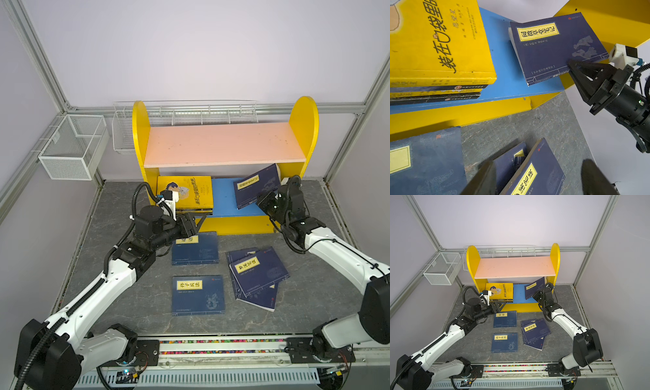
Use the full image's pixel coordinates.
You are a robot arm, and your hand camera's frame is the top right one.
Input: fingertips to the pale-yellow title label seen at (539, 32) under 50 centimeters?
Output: Yep.
